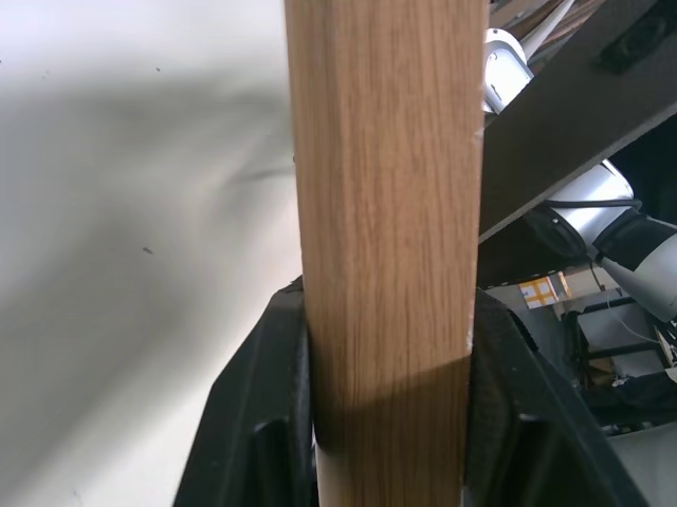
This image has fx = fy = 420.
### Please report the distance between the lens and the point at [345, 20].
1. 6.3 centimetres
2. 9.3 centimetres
1.

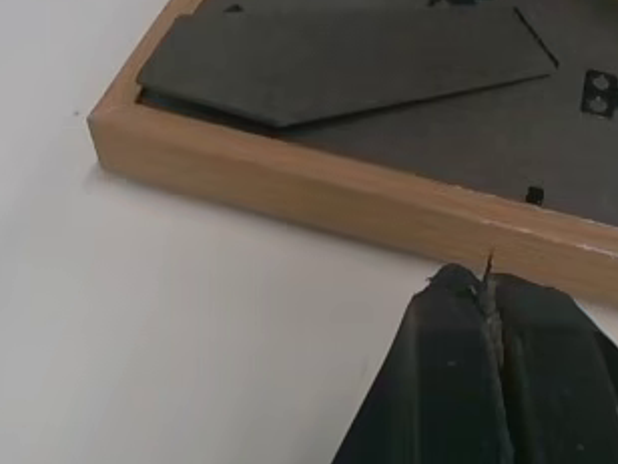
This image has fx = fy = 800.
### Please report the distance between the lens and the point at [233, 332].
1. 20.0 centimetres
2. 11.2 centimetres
1.

